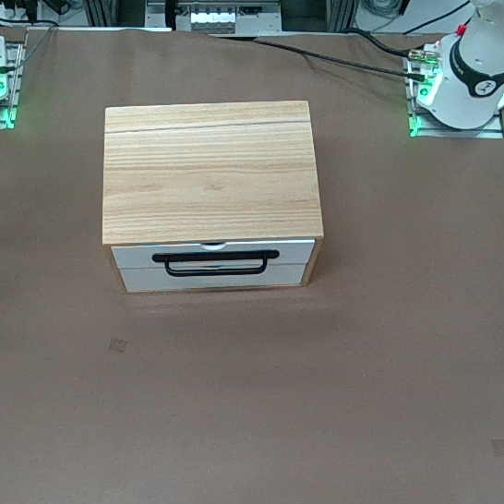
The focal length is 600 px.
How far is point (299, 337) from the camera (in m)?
1.12
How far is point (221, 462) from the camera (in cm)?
104.3
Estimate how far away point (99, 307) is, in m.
1.14
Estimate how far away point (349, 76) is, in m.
1.31
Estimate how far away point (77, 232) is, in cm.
119.1
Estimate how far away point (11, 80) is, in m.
1.30
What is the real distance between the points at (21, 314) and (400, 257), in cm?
73.1
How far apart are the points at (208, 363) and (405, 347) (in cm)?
36.4
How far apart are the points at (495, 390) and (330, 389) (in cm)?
29.6
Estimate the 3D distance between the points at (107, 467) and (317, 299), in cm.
49.2
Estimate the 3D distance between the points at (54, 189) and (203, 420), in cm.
56.2
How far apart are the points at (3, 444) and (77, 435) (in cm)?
12.9
